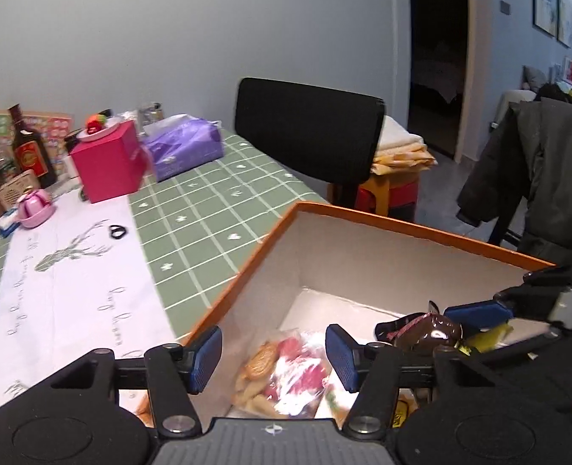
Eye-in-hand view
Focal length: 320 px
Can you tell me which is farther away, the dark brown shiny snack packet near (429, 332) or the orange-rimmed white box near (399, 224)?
The orange-rimmed white box
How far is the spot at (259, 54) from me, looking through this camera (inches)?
33.7 inches
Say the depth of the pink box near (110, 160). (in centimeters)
51.2 centimeters
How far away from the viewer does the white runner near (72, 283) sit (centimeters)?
37.6 centimeters
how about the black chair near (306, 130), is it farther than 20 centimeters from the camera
Yes
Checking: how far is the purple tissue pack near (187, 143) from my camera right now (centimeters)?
57.6 centimeters
